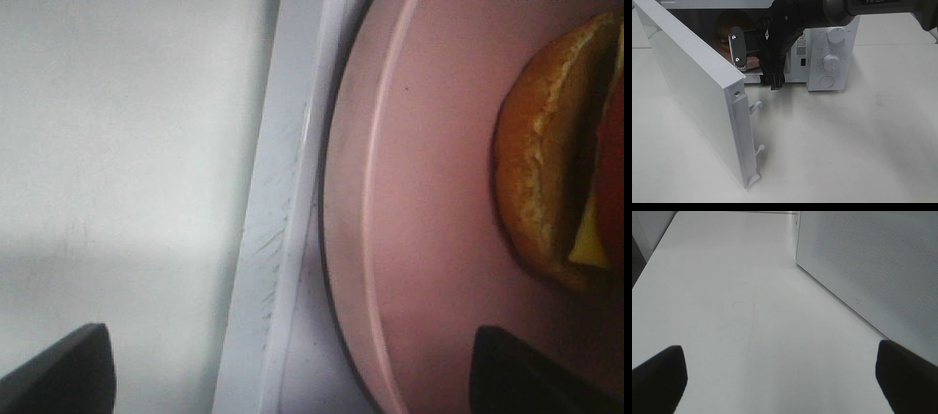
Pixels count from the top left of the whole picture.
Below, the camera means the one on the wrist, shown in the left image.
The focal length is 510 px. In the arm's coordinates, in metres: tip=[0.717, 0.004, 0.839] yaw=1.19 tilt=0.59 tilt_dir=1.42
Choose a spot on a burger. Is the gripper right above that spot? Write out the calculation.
Burger: at (552, 175)
Spot straight below the gripper: (161, 266)
Offset right in the image ≈ 0.115 m
Offset up in the image ≈ 0.034 m
Image right, in the arm's axes = (cos(yaw), sin(yaw)) = (cos(1.19), sin(1.19)) = (0.372, 0.928)
Image up, in the arm's axes = (-sin(yaw), cos(yaw)) = (-0.928, 0.372)
Move = offset right * image right + offset up * image up = 0.115 * (0.372, 0.928) + 0.034 * (-0.928, 0.372) = (0.011, 0.119) m
Target = tip + move = (0.717, 0.004) + (0.011, 0.119) = (0.728, 0.123) m
Distance to move = sqrt(0.011^2 + 0.119^2) = 0.120 m
Lined up (within 0.02 m)? 0.120 >= 0.02, so no
